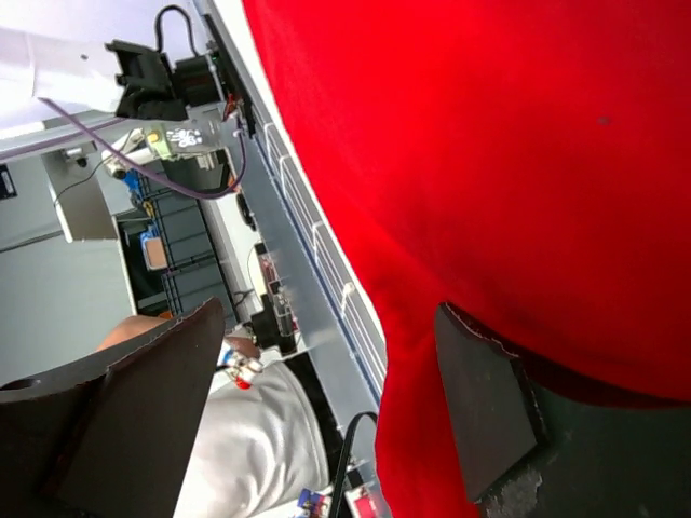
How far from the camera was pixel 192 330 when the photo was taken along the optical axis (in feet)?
0.390

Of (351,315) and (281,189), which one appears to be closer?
(351,315)

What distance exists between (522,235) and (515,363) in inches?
1.56

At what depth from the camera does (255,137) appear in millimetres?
552

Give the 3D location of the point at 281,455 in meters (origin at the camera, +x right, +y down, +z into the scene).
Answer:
(-0.161, 0.474, 1.047)

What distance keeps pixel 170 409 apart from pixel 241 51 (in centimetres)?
42.9

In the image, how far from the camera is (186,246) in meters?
2.771

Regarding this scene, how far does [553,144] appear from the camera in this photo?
0.318 feet

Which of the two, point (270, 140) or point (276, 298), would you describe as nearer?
point (270, 140)

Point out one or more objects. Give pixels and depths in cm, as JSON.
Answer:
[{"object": "red cloth", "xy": [486, 162], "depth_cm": 11.7}]

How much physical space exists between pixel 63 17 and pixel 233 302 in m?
2.035

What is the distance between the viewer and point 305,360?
1.209m

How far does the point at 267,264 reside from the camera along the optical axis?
1036 mm

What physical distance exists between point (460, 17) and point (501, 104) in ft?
0.084

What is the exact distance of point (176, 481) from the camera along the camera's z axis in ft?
0.358

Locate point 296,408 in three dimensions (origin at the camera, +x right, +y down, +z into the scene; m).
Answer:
(-0.130, 0.375, 1.106)

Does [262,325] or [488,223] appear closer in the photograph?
[488,223]

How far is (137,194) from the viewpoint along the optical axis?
290.8cm
